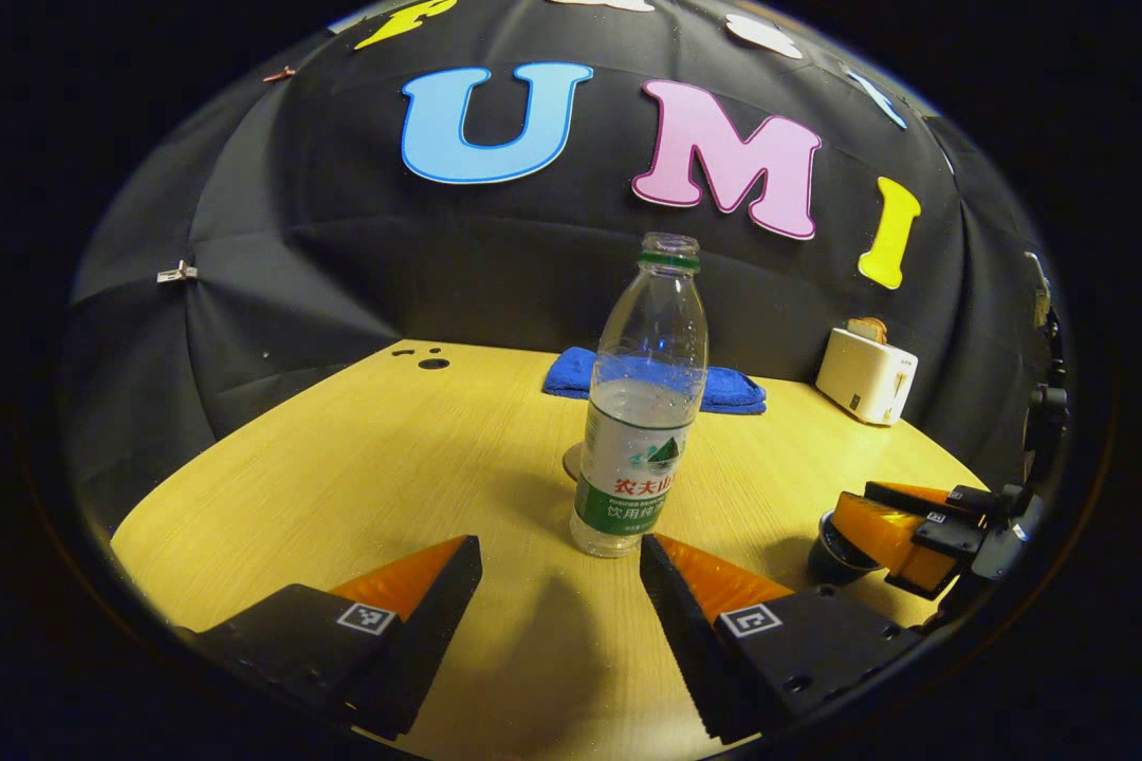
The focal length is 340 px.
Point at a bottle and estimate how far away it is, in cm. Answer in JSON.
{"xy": [650, 366], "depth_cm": 14.9}
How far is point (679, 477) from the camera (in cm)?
30.2
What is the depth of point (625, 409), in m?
0.158
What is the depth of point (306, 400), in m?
0.364
